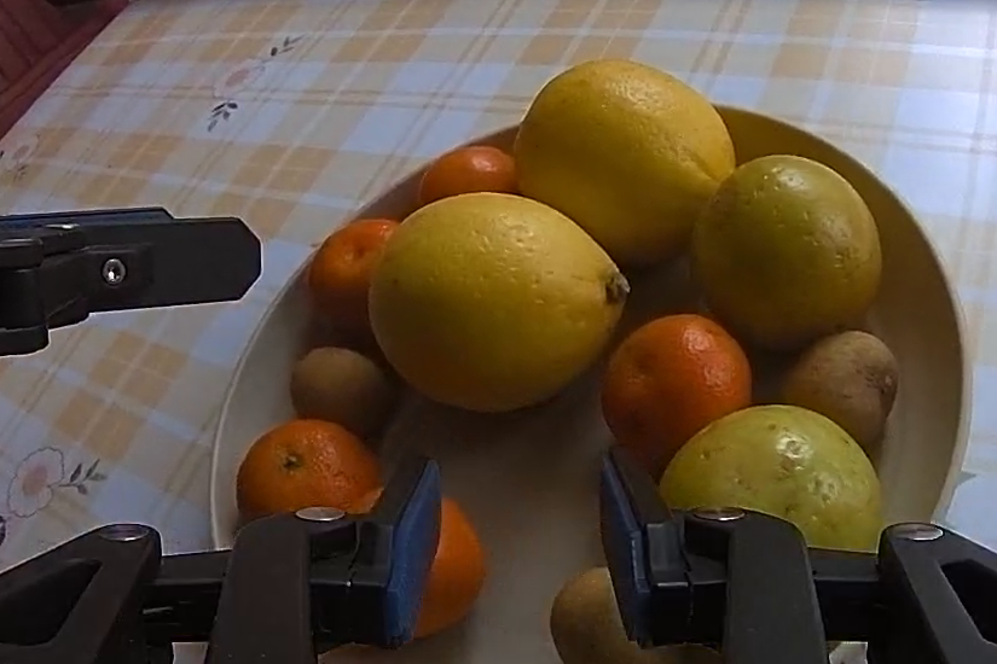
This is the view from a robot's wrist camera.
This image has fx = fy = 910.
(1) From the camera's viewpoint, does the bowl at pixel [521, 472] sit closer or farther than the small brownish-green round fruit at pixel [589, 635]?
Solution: Farther.
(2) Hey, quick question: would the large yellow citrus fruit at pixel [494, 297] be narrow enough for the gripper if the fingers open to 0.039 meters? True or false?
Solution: False.
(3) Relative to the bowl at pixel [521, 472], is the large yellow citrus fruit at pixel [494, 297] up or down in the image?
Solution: Up.
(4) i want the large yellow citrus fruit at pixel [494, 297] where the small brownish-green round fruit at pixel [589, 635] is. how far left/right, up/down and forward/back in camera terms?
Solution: 0.018 meters right; 0.058 meters down; 0.058 meters back.
